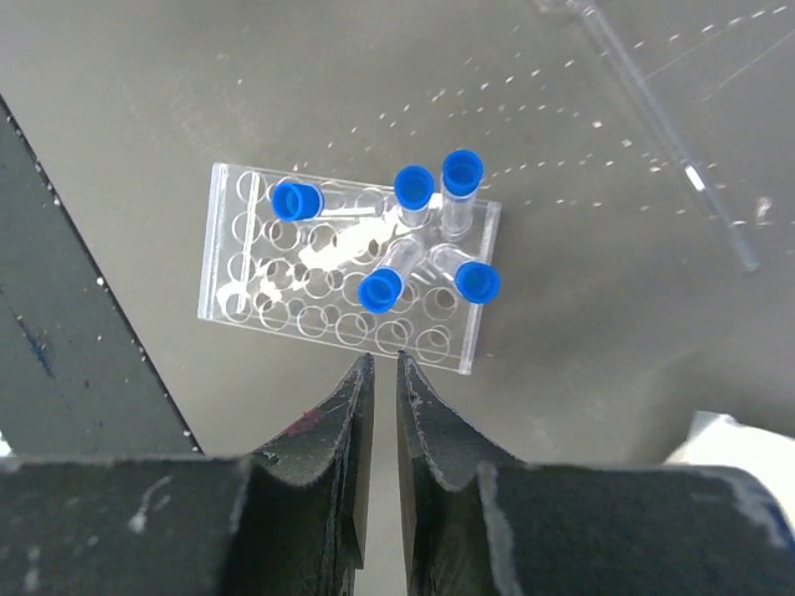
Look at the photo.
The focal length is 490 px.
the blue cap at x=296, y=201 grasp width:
1.2 centimetres
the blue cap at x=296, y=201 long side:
1.8 centimetres
